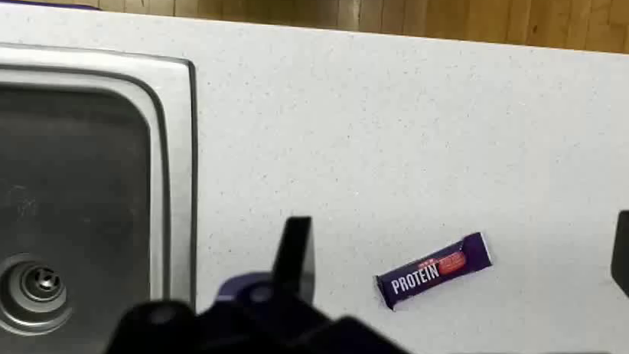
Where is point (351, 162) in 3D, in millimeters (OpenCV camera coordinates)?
(43, -16, 643)

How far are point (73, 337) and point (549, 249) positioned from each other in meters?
0.65

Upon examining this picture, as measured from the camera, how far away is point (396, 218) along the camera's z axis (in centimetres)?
66.1

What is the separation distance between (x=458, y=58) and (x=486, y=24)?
3.113 feet

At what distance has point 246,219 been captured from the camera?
64.7cm

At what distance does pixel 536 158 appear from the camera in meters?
0.66

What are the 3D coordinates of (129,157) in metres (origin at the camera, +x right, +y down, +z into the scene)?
(-0.239, -0.025, 0.747)

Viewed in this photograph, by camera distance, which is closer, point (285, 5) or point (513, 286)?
point (513, 286)

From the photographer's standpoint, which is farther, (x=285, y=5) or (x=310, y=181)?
(x=285, y=5)

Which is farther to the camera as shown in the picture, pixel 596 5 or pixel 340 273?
pixel 596 5

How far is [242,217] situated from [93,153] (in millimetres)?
237

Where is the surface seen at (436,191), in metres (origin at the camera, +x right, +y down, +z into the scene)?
(0.146, 0.018, 0.658)

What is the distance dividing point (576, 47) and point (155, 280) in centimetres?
134.5

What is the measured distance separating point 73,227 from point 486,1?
118.0 cm

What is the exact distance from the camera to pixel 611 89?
64.8cm

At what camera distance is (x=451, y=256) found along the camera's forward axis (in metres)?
0.66

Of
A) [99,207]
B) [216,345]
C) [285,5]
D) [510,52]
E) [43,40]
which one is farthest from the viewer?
[285,5]

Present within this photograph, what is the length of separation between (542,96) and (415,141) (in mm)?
161

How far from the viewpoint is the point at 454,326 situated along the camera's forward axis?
0.70m

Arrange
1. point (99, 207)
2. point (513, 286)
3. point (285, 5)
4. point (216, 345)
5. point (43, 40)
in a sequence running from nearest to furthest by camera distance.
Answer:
1. point (216, 345)
2. point (43, 40)
3. point (513, 286)
4. point (99, 207)
5. point (285, 5)

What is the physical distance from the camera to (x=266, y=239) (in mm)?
653

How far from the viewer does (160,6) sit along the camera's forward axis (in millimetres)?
1425

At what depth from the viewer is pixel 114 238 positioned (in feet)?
2.53
